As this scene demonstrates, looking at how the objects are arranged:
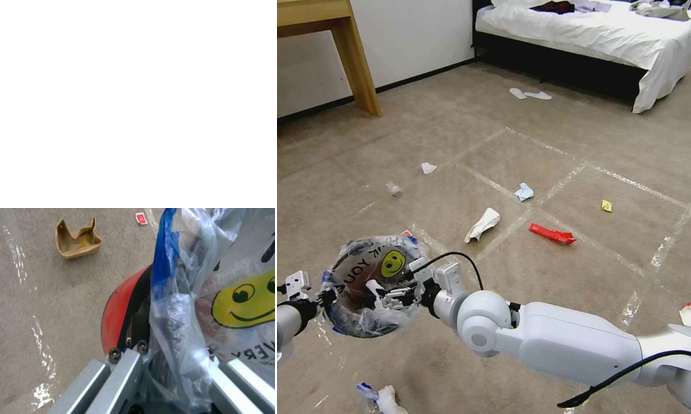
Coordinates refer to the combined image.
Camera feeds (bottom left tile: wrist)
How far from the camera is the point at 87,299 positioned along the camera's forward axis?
48.1 centimetres

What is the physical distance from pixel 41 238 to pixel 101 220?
22.4cm

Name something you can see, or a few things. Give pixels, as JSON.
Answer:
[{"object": "bin", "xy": [120, 311]}]

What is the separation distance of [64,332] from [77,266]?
0.18 metres

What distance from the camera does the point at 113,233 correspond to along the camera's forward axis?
0.58 metres

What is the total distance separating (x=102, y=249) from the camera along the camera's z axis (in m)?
0.54

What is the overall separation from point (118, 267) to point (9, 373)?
0.41 metres

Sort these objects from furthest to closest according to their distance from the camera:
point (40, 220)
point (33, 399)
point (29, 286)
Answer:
point (40, 220) → point (29, 286) → point (33, 399)

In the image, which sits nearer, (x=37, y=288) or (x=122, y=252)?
(x=37, y=288)

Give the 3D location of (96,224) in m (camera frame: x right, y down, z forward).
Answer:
(-0.162, -0.258, 0.559)

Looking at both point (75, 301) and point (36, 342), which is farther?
point (75, 301)

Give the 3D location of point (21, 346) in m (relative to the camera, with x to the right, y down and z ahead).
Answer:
(-0.326, 0.077, 0.390)

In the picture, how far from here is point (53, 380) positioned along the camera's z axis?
1.307 ft

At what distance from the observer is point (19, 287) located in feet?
1.37

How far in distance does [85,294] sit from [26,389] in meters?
0.26

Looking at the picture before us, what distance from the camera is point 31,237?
0.46 m

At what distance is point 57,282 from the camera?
1.503ft

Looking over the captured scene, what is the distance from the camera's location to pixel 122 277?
1.793 ft
